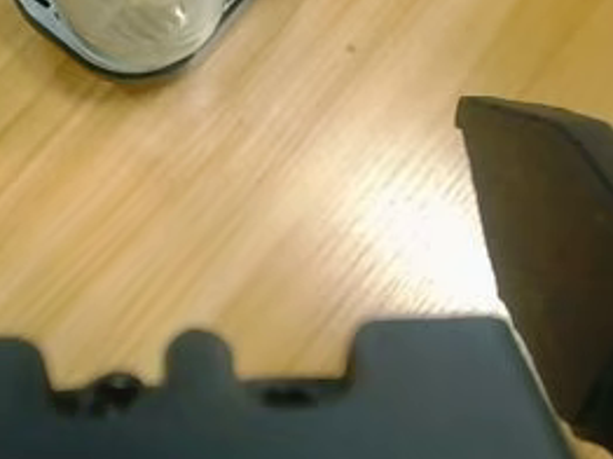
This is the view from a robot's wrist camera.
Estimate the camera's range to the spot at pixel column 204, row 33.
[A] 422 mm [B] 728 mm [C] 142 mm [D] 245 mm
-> D
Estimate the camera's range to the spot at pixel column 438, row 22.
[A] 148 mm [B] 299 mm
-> B
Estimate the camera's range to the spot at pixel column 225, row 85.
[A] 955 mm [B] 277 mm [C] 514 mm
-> B
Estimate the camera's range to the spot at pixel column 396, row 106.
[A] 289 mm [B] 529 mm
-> A
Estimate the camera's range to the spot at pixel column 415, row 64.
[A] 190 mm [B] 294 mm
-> B
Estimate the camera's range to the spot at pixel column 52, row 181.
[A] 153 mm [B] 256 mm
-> B
